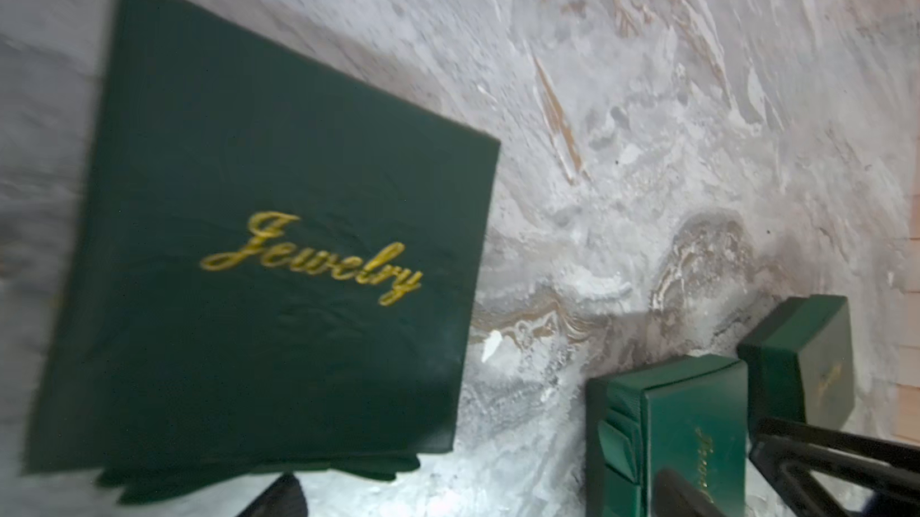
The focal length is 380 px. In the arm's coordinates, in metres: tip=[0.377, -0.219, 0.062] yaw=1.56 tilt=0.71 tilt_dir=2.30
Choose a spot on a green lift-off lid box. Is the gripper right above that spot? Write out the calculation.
Green lift-off lid box: at (668, 410)
Going straight down, the gripper lands at: (408, 424)
Gap right in the image: about 0.099 m
Gap up in the image: about -0.003 m
Image right, in the arm's axes = (cos(yaw), sin(yaw)) = (cos(1.56), sin(1.56)) = (0.011, 1.000)
Image up, in the arm's axes = (-sin(yaw), cos(yaw)) = (-1.000, 0.011)
Move = gap right * image right + gap up * image up = 0.099 * (0.011, 1.000) + (-0.003) * (-1.000, 0.011) = (0.004, 0.099) m
Goal = tip + move = (0.377, -0.219) + (0.004, 0.099) = (0.381, -0.120) m
Distance to move = sqrt(0.004^2 + 0.099^2) = 0.099 m
Lined up (within 0.02 m)? 0.099 >= 0.02, so no
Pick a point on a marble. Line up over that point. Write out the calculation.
Marble: at (690, 77)
Going straight down, the gripper lands at: (408, 424)
Gap right in the image: about 0.167 m
Gap up in the image: about 0.154 m
Image right, in the arm's axes = (cos(yaw), sin(yaw)) = (cos(1.56), sin(1.56)) = (0.011, 1.000)
Image up, in the arm's axes = (-sin(yaw), cos(yaw)) = (-1.000, 0.011)
Move = gap right * image right + gap up * image up = 0.167 * (0.011, 1.000) + 0.154 * (-1.000, 0.011) = (-0.152, 0.169) m
Goal = tip + move = (0.377, -0.219) + (-0.152, 0.169) = (0.225, -0.050) m
Distance to move = sqrt((-0.152)^2 + 0.169^2) = 0.227 m
Lined up before moving (within 0.02 m)? 0.227 >= 0.02, so no
